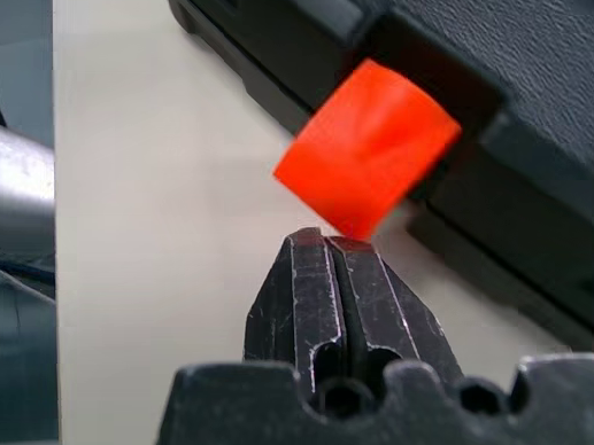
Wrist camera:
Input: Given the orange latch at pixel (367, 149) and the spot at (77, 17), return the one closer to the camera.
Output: The orange latch at pixel (367, 149)
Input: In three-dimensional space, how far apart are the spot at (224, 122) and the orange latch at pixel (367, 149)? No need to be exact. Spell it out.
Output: Eighty-nine millimetres
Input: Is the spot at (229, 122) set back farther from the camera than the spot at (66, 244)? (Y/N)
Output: Y
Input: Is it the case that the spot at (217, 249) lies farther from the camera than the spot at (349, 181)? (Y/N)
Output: Y
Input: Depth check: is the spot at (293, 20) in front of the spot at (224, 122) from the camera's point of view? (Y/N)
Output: Y
